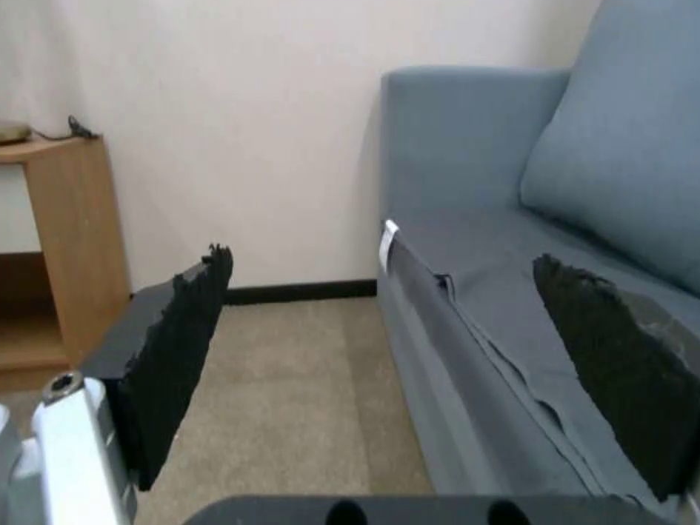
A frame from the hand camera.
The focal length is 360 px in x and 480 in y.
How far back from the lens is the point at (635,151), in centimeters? around 68.8 cm
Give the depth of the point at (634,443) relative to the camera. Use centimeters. around 8.2 cm
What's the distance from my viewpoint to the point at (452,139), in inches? around 40.5 in
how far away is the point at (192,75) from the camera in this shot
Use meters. around 1.061 m
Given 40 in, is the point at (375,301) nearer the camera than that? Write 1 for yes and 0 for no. 0
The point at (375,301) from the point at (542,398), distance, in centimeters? around 90.8 cm
